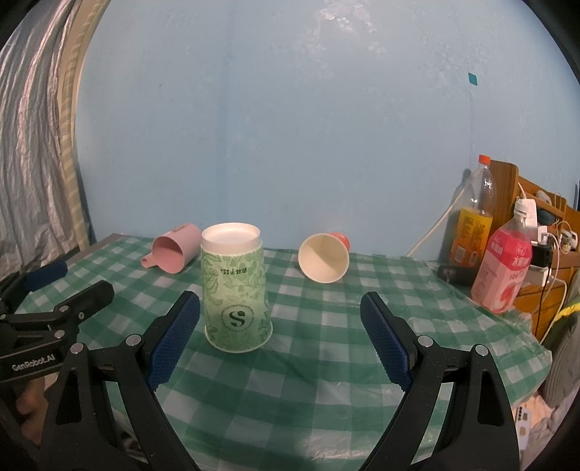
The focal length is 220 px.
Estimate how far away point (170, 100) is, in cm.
39.3
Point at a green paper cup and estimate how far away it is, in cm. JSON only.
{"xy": [235, 290], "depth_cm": 20.1}
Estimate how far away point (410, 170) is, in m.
0.392
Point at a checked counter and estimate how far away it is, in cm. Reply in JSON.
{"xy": [326, 326], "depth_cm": 27.4}
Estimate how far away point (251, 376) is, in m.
0.196
